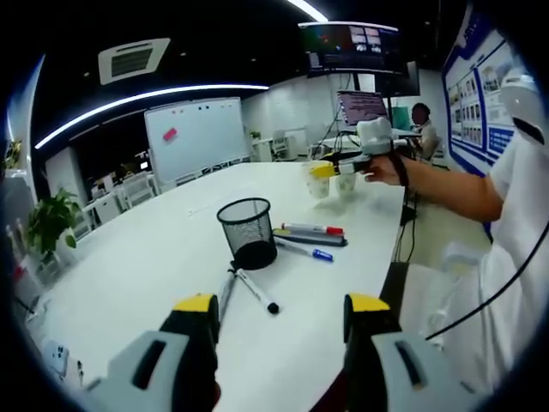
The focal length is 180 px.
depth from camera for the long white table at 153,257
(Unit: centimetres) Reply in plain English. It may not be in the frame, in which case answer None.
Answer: The camera's distance to the long white table at 153,257 comes out to 34.9 cm.
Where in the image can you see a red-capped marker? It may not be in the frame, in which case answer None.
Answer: 312,229
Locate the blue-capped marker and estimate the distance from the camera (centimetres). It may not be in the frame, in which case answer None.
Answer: 302,251, 31.8 cm
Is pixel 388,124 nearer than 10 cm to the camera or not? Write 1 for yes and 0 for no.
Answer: 0
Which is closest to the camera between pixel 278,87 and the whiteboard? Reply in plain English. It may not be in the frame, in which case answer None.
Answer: In the comparison between pixel 278,87 and the whiteboard, the closer to the camera is the whiteboard.
